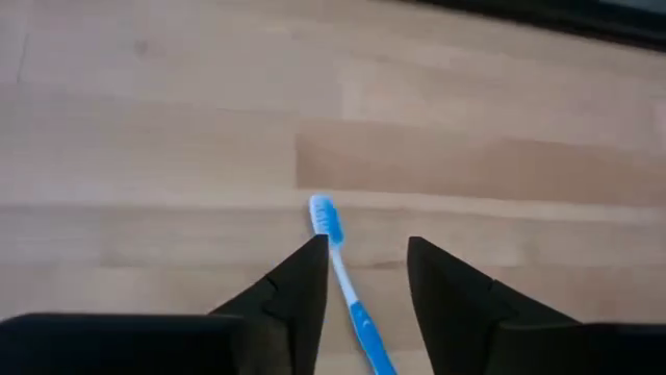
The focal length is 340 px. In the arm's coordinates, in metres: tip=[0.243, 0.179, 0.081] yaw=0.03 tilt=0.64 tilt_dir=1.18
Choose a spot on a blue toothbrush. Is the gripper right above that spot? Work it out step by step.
Blue toothbrush: at (343, 275)
Spot straight below the gripper: (309, 257)
Error right in the picture ≈ 0.020 m
Error up in the picture ≈ -0.011 m
Picture right, in the arm's axes = (cos(yaw), sin(yaw)) = (cos(0.03), sin(0.03)) = (1.000, 0.030)
Picture up, in the arm's axes = (-sin(yaw), cos(yaw)) = (-0.030, 1.000)
Move = error right × picture right + error up × picture up = 0.020 × (1.000, 0.030) + (-0.011) × (-0.030, 1.000) = (0.020, -0.010) m
Target = tip + move = (0.243, 0.179) + (0.020, -0.010) = (0.263, 0.169) m
Distance to move = √(0.020² + (-0.010)²) = 0.022 m
Lined up (within 0.02 m)? 0.022 ≥ 0.02, so no
